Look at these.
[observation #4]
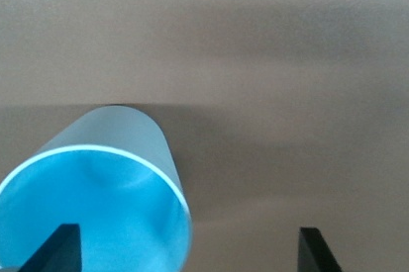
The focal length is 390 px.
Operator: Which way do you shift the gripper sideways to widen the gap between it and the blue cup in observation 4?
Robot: Right
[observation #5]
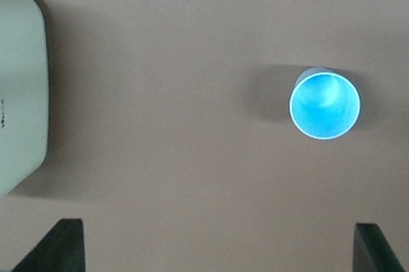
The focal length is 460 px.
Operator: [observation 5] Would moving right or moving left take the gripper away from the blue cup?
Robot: Left
